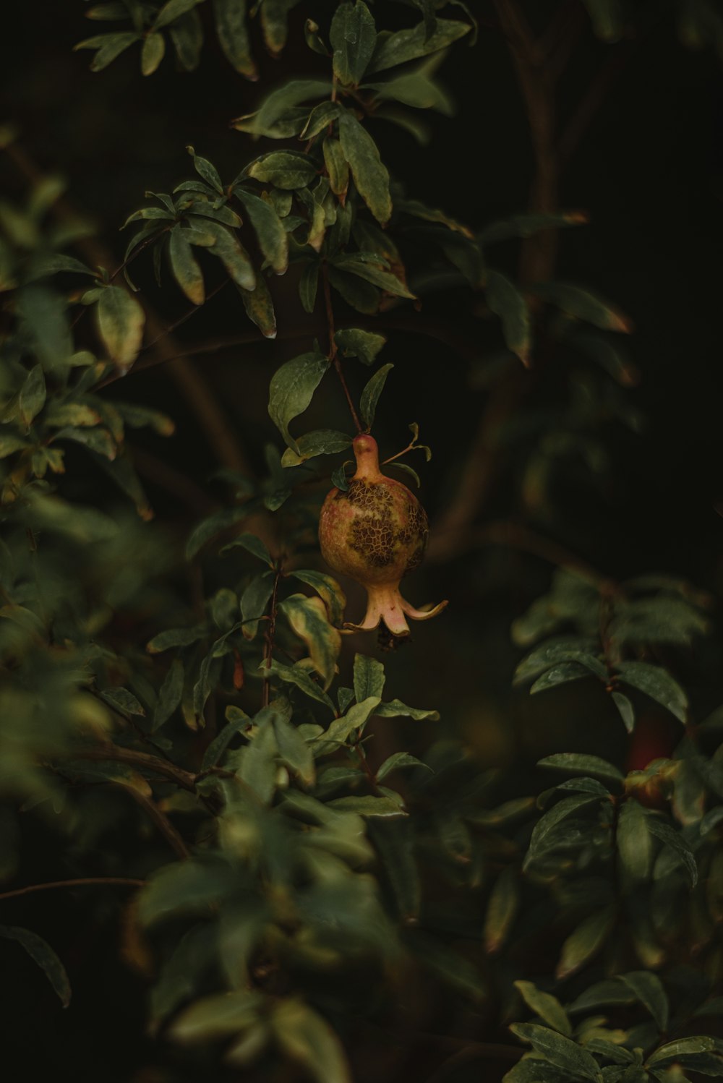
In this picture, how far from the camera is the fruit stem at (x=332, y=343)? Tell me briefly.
Somewhere near 62.3cm.
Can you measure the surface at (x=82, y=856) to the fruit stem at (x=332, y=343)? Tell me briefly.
31.3cm or so.
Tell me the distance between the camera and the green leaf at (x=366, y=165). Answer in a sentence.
Its depth is about 60.4cm.
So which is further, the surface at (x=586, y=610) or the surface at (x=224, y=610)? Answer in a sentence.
The more distant is the surface at (x=586, y=610).
